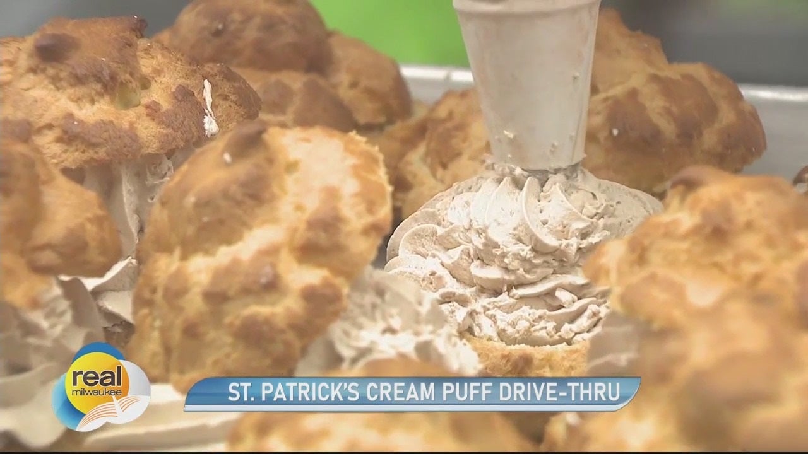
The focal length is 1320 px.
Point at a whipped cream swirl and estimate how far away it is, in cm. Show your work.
Position in the image: (516, 251)
Edges: (386, 268), (659, 207)
Apparent span = √((659 − 386)² + (268 − 207)²) = 280 px
Physical span ≈ 8.5 cm
Depth = focal length × physical span ÷ apparent span = 1320 × 8.5 ÷ 280 = 40.1 cm
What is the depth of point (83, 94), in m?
0.38
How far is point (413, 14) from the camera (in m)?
0.42
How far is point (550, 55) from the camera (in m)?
0.38
